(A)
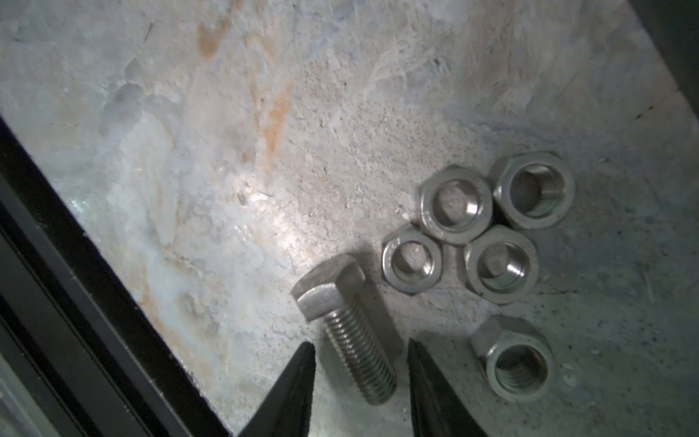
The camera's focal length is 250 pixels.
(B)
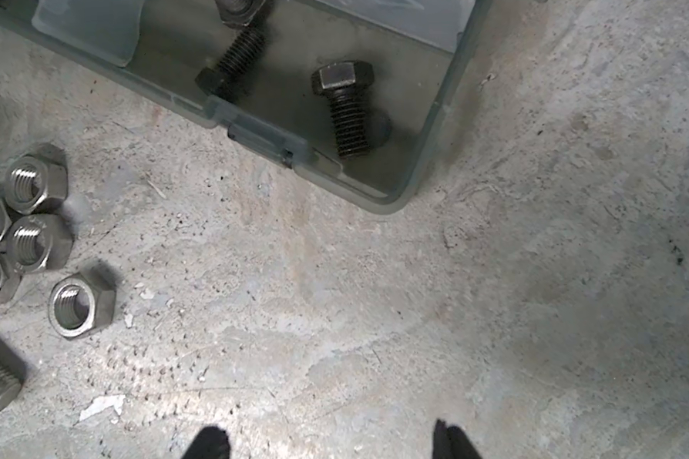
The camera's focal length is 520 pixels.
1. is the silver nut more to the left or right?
left
